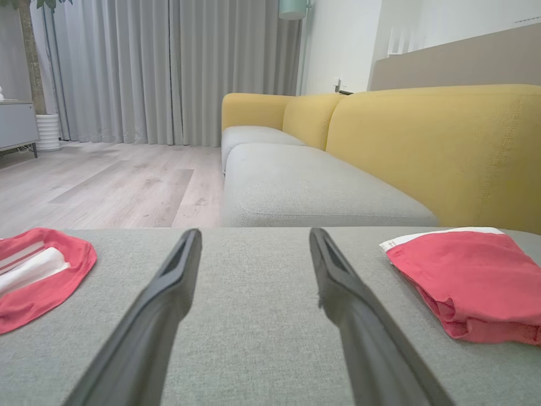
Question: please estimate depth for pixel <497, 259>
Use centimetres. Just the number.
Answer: 31.3

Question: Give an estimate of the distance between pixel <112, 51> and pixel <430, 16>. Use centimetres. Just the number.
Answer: 318.7

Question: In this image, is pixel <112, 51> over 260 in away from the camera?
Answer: no

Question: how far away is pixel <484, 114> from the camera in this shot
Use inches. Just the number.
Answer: 28.6

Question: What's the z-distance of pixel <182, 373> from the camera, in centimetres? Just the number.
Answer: 20.3

